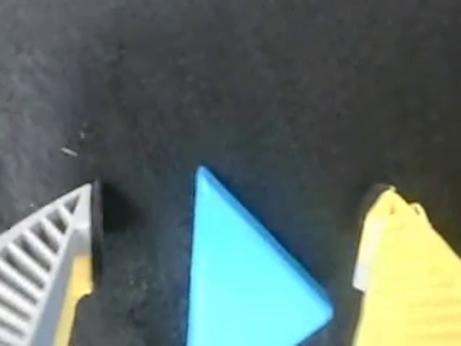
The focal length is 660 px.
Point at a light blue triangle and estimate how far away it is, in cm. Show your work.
Pixel: (243, 295)
Edge pixels: (189, 292), (329, 299)
Size in the image = sqrt((329 - 189)^2 + (299 - 292)^2) = 140 px
Actual size: about 2.3 cm
Distance = focal length * actual size / size in the image = 660 * 2.3 / 140 = 10.8 cm
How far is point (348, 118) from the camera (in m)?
0.106
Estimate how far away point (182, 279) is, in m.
0.116
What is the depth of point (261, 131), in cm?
10.7
